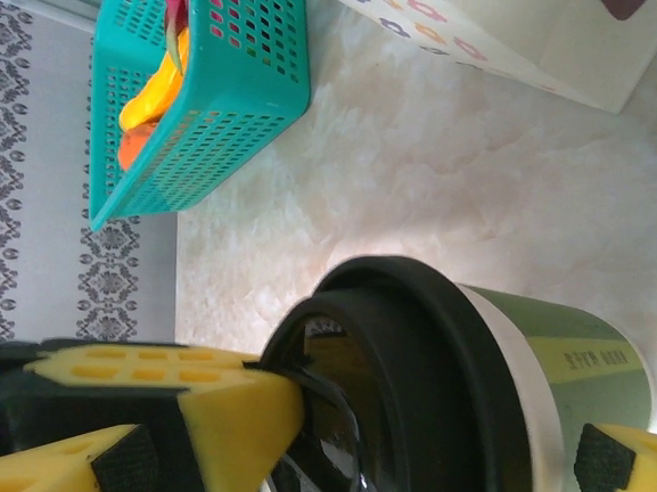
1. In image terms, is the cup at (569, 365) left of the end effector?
No
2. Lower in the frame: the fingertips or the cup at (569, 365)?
The fingertips
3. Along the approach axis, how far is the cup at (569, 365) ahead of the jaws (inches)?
1 inch
